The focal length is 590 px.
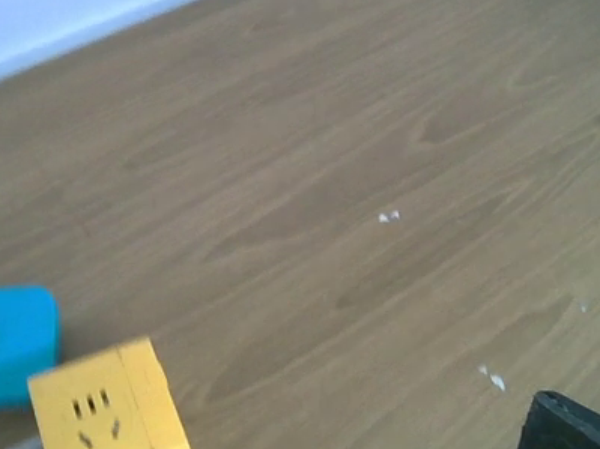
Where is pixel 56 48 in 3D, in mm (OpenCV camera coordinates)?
(-192, -139, 447)

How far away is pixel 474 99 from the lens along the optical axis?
19.21 inches

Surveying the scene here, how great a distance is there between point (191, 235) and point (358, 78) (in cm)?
19.9

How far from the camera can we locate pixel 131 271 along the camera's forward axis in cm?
35.6

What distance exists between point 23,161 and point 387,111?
27.1cm

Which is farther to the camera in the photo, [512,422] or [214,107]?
[214,107]

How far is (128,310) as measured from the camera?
1.121 ft

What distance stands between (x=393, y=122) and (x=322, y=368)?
0.207 m

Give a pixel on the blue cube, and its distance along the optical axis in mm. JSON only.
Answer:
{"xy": [2, 344], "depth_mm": 301}

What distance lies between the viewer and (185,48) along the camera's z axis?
47.0cm

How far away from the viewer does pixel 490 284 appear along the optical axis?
39.5 centimetres

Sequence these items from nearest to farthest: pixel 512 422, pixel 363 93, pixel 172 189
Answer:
1. pixel 512 422
2. pixel 172 189
3. pixel 363 93

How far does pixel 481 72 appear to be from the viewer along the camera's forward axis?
0.508m

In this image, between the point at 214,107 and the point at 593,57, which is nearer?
the point at 214,107

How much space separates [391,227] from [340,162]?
6.1 centimetres

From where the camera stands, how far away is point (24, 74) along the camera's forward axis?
1.407 ft

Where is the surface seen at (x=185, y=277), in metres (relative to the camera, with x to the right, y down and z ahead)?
(-0.071, 0.032, 0.360)

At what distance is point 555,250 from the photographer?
419 millimetres

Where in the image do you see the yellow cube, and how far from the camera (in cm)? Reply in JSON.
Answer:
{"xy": [113, 427], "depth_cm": 24.9}
